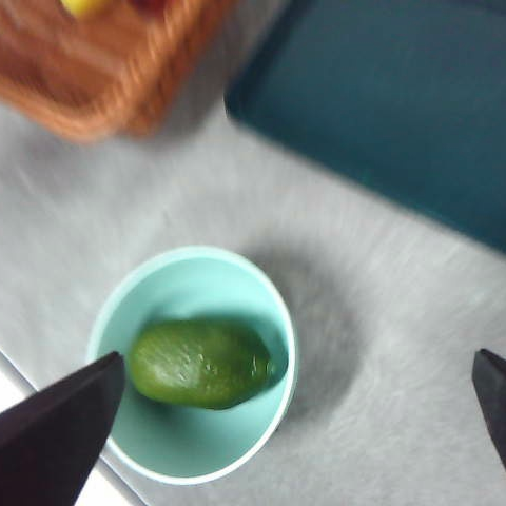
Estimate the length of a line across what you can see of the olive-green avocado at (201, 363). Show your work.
Physical size: about 4.8 cm
Endpoints: (200, 407), (203, 317)
Size in pixels = sqrt((203 - 200)^2 + (407 - 317)^2) = 90 px
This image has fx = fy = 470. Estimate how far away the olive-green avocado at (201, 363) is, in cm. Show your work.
Depth = focal length * physical size / size in pixels = 470 * 4.8 / 90 = 25.1 cm
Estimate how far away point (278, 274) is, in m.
0.30
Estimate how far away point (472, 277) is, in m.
0.27
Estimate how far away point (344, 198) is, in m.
0.30
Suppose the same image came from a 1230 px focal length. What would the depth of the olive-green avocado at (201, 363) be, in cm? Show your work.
Depth = focal length * physical size / size in pixels = 1230 * 4.8 / 90 = 65.6 cm
